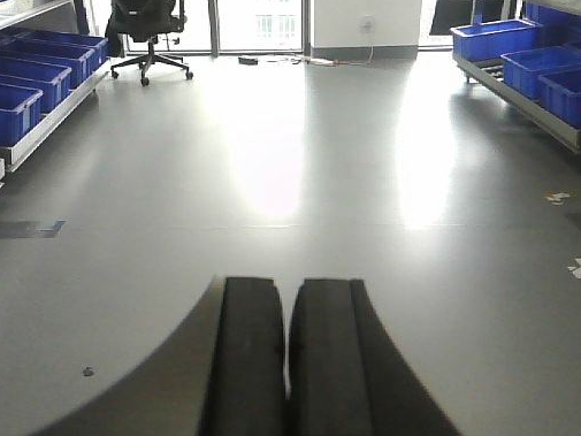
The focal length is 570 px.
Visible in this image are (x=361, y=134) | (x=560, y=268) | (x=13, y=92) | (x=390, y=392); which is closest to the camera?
(x=390, y=392)

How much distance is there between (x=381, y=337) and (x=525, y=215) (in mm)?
2260

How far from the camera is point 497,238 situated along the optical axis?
2.034m

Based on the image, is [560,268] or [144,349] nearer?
[144,349]

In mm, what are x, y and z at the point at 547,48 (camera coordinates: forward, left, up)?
(3048, -1353, 897)

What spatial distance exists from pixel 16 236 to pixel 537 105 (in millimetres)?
2348

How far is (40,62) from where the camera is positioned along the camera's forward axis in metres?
2.846

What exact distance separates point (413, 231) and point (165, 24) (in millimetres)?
2660

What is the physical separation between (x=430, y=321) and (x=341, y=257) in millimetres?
398

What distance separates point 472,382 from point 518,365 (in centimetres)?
14.5

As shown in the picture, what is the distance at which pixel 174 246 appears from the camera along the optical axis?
1964mm

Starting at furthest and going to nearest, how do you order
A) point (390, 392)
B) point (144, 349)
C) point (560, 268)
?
point (560, 268)
point (144, 349)
point (390, 392)

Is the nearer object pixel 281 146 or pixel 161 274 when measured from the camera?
pixel 161 274

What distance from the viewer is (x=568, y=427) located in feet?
4.263

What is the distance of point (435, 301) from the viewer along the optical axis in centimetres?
169.9

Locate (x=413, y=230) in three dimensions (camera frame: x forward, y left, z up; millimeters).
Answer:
(2081, -443, -44)

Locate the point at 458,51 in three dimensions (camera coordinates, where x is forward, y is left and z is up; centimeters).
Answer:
(372.1, -109.1, 108.9)

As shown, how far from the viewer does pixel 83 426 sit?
0.070 m

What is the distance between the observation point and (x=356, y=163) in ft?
8.670

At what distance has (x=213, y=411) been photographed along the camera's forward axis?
3.15 inches

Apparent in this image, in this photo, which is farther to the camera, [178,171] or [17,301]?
[178,171]

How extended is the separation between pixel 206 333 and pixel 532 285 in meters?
1.848

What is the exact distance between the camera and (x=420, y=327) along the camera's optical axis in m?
1.594
